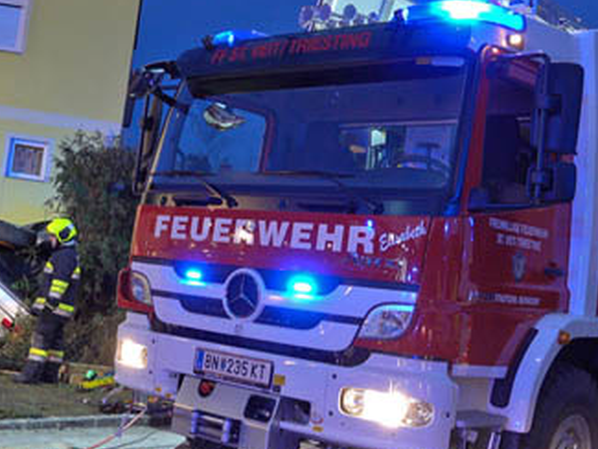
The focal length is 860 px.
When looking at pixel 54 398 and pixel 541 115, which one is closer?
pixel 541 115

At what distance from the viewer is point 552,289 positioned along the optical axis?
489cm

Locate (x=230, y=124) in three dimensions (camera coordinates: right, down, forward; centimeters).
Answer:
(-41, -61, 519)

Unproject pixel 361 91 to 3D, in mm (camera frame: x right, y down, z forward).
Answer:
(338, -733, 4796)

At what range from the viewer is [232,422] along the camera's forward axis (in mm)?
4540

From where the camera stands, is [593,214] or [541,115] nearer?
[541,115]

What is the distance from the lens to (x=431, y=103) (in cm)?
453

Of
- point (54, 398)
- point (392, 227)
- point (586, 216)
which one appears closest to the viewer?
point (392, 227)

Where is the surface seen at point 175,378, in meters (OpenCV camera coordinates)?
(-0.71, 0.89, 4.90)

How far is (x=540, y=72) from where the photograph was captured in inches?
170

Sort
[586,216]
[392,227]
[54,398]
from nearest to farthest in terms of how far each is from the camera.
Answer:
1. [392,227]
2. [586,216]
3. [54,398]

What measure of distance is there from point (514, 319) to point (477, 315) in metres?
0.36

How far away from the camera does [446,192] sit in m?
4.25

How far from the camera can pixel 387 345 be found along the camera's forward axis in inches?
164

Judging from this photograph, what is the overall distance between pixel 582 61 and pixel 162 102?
252cm

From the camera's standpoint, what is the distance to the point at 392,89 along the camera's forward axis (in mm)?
4687

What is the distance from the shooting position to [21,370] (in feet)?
29.9

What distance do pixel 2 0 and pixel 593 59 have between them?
15.1 m

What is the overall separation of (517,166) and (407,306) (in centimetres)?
97

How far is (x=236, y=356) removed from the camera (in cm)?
460

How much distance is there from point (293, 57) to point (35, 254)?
21.9 feet

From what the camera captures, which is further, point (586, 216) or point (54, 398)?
point (54, 398)

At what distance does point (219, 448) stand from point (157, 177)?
69.3 inches
